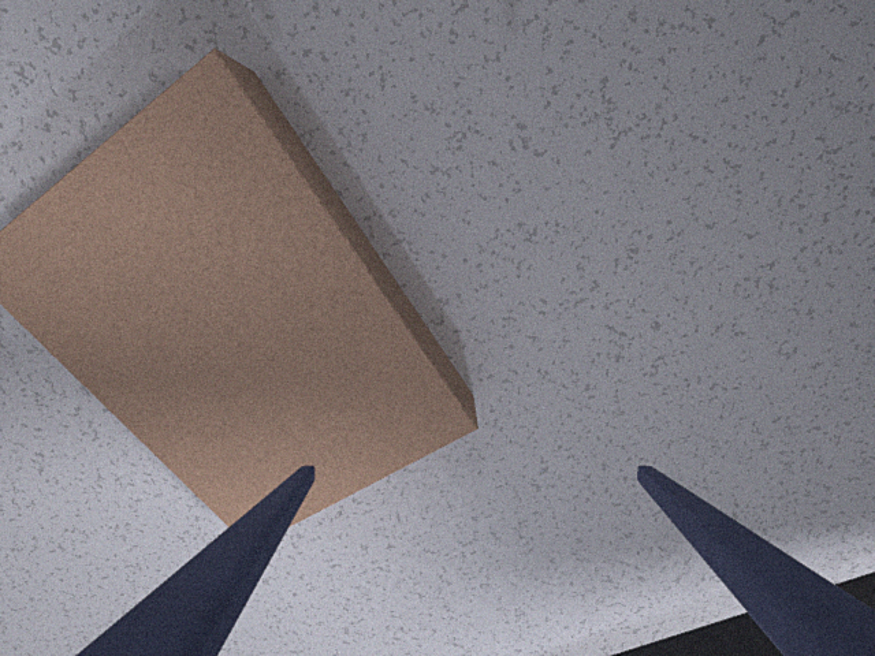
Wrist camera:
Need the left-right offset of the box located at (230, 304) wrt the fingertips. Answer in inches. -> left: 4.6
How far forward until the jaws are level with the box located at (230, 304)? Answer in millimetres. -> 83
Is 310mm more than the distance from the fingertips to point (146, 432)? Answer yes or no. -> yes
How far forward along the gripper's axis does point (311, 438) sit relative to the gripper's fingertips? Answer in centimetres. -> 9.6
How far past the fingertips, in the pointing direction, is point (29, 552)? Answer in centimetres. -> 15.8
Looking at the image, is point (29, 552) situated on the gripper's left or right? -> left
